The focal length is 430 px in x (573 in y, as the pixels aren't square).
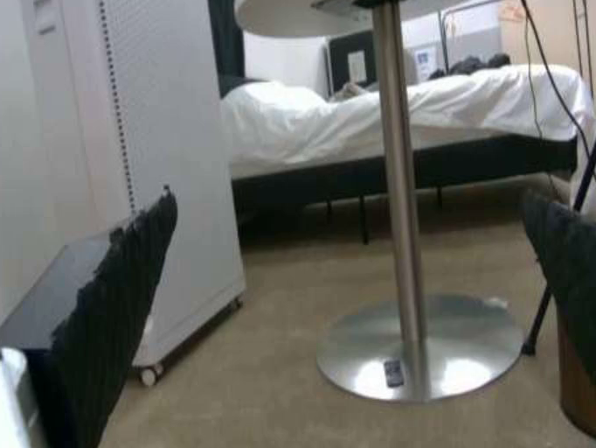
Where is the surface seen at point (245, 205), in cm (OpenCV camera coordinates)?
(-28.1, -7.8, 228.1)

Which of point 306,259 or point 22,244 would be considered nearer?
point 22,244

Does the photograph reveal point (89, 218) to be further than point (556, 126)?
No

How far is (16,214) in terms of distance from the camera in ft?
4.761

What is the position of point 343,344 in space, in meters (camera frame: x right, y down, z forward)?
(0.131, 0.254, 1.201)

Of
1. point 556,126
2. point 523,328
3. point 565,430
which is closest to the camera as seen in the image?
point 565,430

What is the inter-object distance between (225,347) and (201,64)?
2.366ft

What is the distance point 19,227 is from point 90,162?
1.653 ft

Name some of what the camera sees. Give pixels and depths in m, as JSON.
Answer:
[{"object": "bed", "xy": [421, 115], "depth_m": 1.899}]

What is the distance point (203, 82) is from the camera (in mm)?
1463

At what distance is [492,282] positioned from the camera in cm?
140.5

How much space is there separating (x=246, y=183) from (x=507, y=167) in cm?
128.5

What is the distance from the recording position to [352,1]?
1.023 meters

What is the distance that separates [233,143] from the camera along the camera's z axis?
223.7 cm

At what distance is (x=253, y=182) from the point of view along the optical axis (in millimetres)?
2250

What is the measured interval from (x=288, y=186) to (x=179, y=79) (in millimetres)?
933

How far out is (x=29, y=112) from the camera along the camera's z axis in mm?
1504

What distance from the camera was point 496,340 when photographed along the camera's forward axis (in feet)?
3.419
